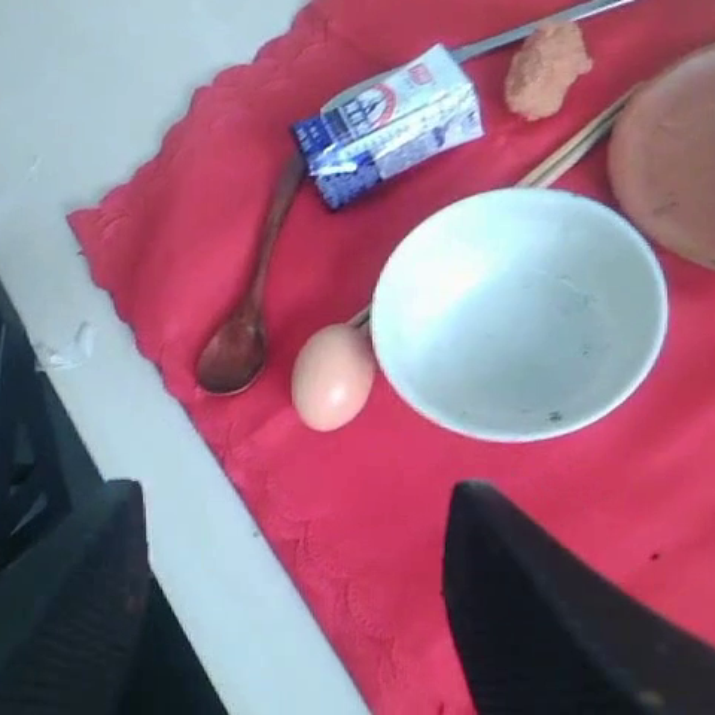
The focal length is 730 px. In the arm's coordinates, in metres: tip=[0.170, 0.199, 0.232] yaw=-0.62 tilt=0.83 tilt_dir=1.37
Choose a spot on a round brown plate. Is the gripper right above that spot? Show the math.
Round brown plate: at (691, 142)
Where the gripper would land: (510, 597)
Offset right in the image: about 0.110 m
Offset up in the image: about 0.224 m
Image right, in the arm's axes = (cos(yaw), sin(yaw)) = (cos(-0.62), sin(-0.62)) = (0.814, -0.581)
Image up, in the arm's axes = (-sin(yaw), cos(yaw)) = (0.581, 0.814)
Move = offset right * image right + offset up * image up = 0.110 * (0.814, -0.581) + 0.224 * (0.581, 0.814) = (0.220, 0.118) m
Goal = tip + move = (0.170, 0.199) + (0.220, 0.118) = (0.390, 0.317) m
Distance to move = sqrt(0.220^2 + 0.118^2) = 0.250 m
Lined up (within 0.02 m)? 0.250 >= 0.02, so no
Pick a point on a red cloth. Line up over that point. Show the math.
Red cloth: at (659, 492)
Where the gripper would land: (510, 597)
Offset right in the image: about 0.068 m
Offset up in the image: about 0.045 m
Image right, in the arm's axes = (cos(yaw), sin(yaw)) = (cos(-0.62), sin(-0.62)) = (0.814, -0.581)
Image up, in the arm's axes = (-sin(yaw), cos(yaw)) = (0.581, 0.814)
Move = offset right * image right + offset up * image up = 0.068 * (0.814, -0.581) + 0.045 * (0.581, 0.814) = (0.081, -0.003) m
Goal = tip + move = (0.170, 0.199) + (0.081, -0.003) = (0.251, 0.196) m
Distance to move = sqrt(0.081^2 + (-0.003)^2) = 0.081 m
Lined up before the move (within 0.02 m)? 0.081 >= 0.02, so no
